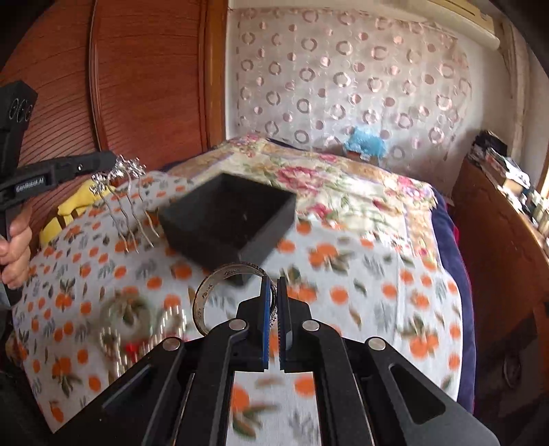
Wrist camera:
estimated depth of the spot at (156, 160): 38.6 in
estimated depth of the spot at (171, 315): 7.4 in
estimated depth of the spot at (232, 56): 63.0 in
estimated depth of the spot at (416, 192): 39.5 in
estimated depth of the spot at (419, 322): 7.2 in
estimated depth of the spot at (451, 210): 55.1 in
